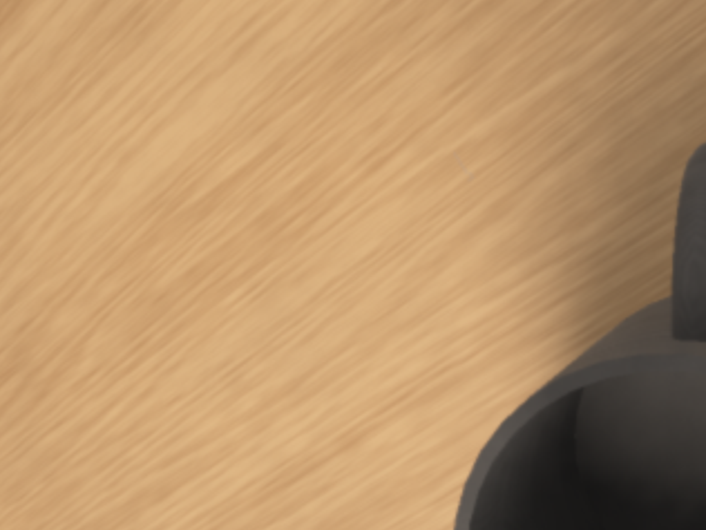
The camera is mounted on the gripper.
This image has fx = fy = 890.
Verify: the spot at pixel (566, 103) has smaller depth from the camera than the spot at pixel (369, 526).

yes

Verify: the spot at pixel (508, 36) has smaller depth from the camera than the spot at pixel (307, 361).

yes

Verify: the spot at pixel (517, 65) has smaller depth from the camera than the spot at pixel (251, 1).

yes

